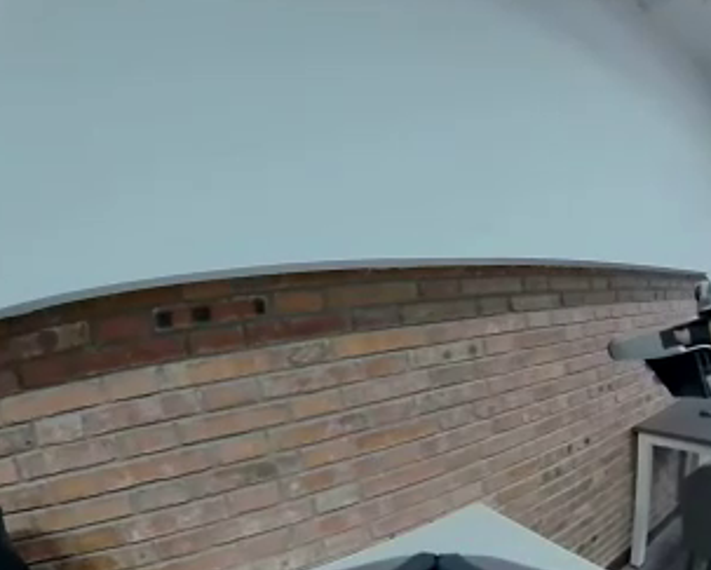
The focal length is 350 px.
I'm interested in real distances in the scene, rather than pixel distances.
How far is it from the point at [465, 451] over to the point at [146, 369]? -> 81.3 cm
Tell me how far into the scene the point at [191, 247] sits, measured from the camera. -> 61.7 cm
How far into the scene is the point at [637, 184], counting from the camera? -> 116.7 cm
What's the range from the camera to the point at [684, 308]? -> 145.1 cm
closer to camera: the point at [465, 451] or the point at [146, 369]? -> the point at [146, 369]
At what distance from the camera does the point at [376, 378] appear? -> 82.9 cm
